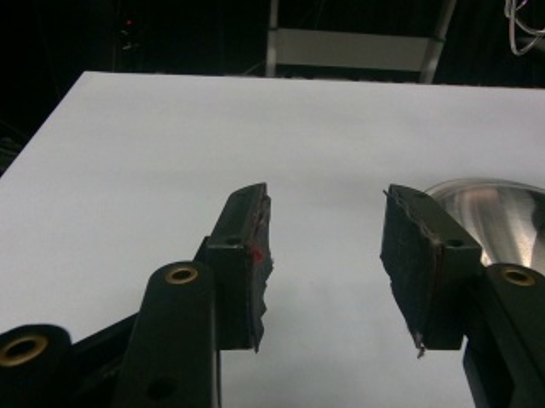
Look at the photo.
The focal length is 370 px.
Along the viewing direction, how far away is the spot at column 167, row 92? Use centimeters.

approximately 32.7 cm

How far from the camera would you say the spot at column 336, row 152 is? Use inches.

approximately 10.4 in

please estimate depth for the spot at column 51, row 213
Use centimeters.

approximately 19.6 cm

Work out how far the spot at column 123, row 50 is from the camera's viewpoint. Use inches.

approximately 54.4 in

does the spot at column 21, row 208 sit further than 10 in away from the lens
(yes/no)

no

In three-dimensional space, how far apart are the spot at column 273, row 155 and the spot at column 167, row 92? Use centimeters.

approximately 13.3 cm

